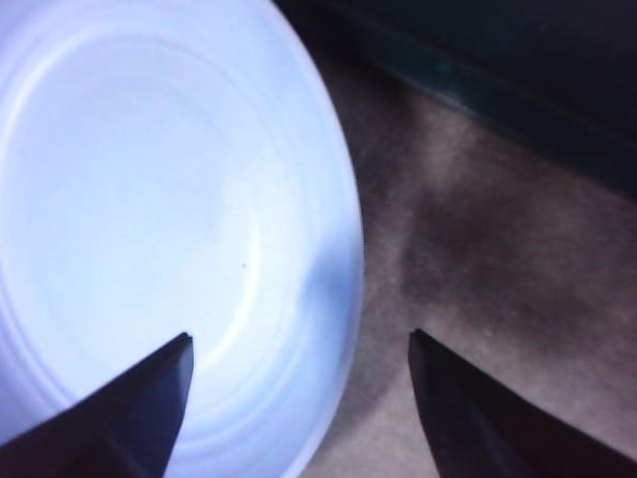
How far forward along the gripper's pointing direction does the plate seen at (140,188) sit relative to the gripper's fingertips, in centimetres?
About 6.0 cm.

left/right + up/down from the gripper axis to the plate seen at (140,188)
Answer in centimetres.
5.6 cm left, then 2.4 cm up.

